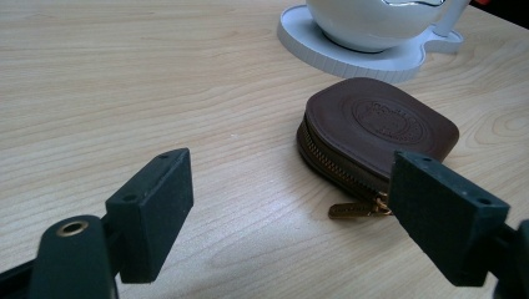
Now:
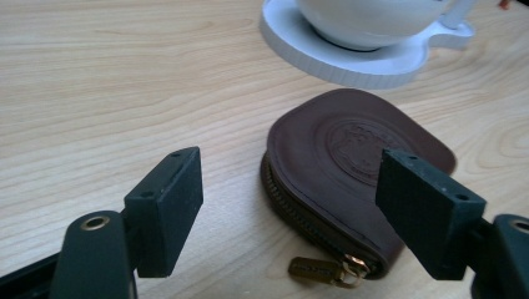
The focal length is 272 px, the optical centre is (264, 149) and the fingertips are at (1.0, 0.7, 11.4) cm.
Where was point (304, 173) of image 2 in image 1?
[339, 133]
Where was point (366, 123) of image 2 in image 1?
[382, 101]
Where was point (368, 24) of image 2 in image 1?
[372, 27]
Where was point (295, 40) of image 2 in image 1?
[311, 43]
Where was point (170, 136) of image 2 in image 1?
[216, 116]
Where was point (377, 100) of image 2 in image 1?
[388, 86]
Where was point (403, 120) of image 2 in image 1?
[413, 101]
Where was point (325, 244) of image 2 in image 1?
[360, 186]
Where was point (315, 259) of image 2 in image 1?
[351, 203]
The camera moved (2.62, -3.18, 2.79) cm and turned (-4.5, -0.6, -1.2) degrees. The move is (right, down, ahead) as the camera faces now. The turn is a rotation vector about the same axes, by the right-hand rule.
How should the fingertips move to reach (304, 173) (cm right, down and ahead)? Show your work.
In image 1: (339, 133)
Lens distortion: small
Without the rotation = (339, 133) rotated by (4.5, 0.6, 1.2) degrees = (343, 113)
Shift in y = 113 - 173 = -60 px
Pixels from centre = 113 - 149 = -36 px
Depth = (focal length * move down - pixels from centre * move ahead) / shift = (272 * (-3.18) - (-36) * 2.79) / (-60) = (-864.96 - (-100.44)) / (-60) = -764.52 / (-60) = 12.7 cm
Right of the camera = (x - centre x) * depth / focal length = (304 - 264) * 12.7 / 272 = 1.9 cm
Down from the camera = (y - centre y) * depth / focal length = (173 - 149) * 12.7 / 272 = 1.1 cm
Offset = (right, down, depth) - fingertips = (1.9, 1.1, 12.7) - (1.0, 0.7, 11.4) = (0.9, 0.4, 1.3) cm
Between the fingers? maybe
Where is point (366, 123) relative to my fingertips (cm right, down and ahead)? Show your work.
In image 1: (382, 101)
Lens distortion: small
Without the rotation = (382, 101) rotated by (4.5, 0.6, 1.2) degrees = (389, 81)
Shift in y = 81 - 123 = -42 px
Pixels from centre = 81 - 149 = -68 px
Depth = (focal length * move down - pixels from centre * move ahead) / shift = (272 * (-3.18) - (-68) * 2.79) / (-42) = (-864.96 - (-189.72)) / (-42) = -675.24 / (-42) = 16.1 cm
Right of the camera = (x - centre x) * depth / focal length = (366 - 264) * 16.1 / 272 = 6.0 cm
Down from the camera = (y - centre y) * depth / focal length = (123 - 149) * 16.1 / 272 = -1.5 cm
Offset = (right, down, depth) - fingertips = (6.0, -1.5, 16.1) - (1.0, 0.7, 11.4) = (5.0, -2.2, 4.7) cm
Between the fingers? no
